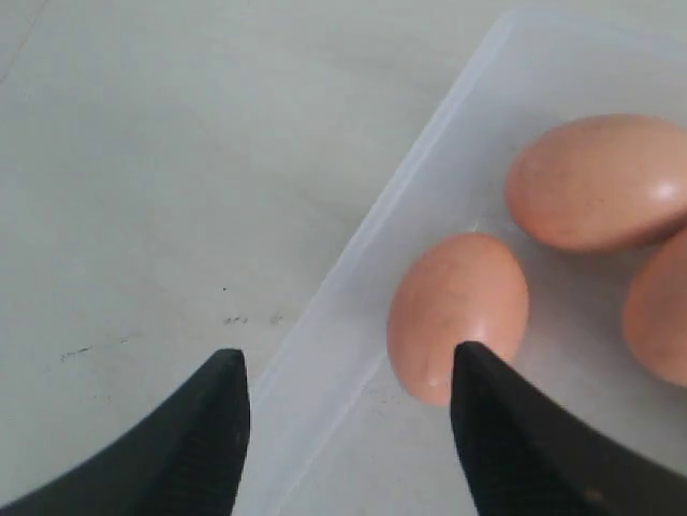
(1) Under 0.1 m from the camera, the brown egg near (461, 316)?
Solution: No.
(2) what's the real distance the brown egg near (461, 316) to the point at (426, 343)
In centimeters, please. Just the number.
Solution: 1.3
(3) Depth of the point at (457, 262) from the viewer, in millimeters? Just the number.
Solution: 164
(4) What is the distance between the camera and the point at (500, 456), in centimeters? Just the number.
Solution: 9.0
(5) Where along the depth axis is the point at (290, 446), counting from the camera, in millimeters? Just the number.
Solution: 225
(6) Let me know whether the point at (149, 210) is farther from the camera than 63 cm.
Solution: No.
